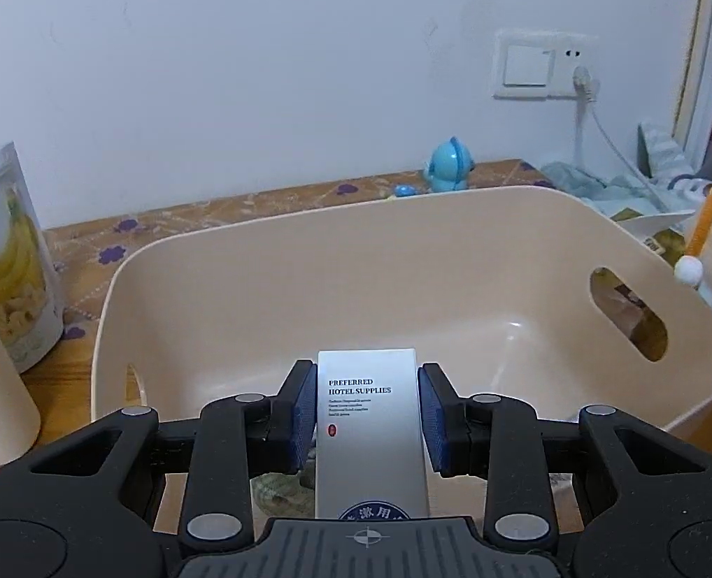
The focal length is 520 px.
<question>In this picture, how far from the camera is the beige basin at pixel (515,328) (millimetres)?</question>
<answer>Approximately 385 millimetres.</answer>
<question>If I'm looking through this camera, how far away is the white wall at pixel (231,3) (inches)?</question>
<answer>It's roughly 17.7 inches from the lens.</answer>
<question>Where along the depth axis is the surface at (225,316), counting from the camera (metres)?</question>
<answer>0.322 metres.</answer>
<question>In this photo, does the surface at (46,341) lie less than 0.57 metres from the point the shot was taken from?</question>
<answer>yes</answer>
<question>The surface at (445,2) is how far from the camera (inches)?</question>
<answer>It's roughly 20.3 inches from the lens.</answer>
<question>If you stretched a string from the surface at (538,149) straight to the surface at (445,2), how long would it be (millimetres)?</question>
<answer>Around 259 millimetres.</answer>
